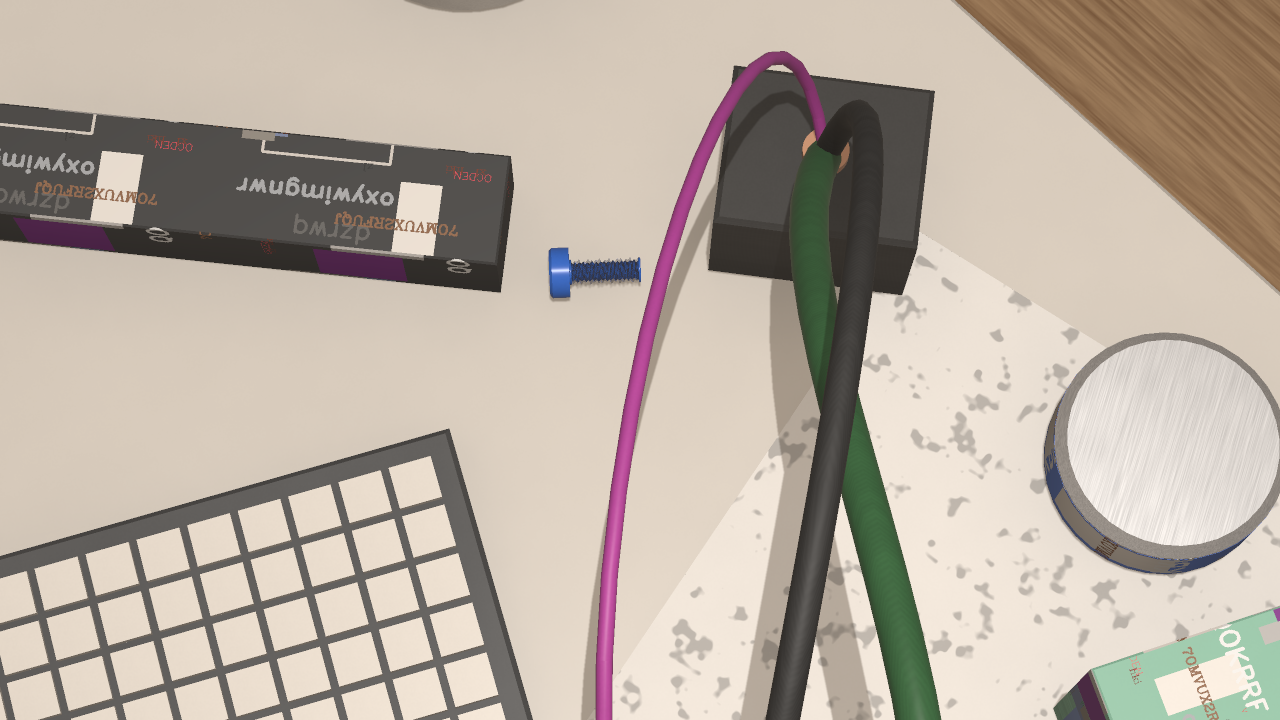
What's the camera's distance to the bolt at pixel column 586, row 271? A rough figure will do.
roughly 41 inches
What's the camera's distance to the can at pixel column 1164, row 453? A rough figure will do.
roughly 40 inches
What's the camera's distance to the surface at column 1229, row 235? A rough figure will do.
roughly 67 inches
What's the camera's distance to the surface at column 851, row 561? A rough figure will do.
roughly 41 inches
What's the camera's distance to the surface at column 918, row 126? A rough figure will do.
roughly 40 inches
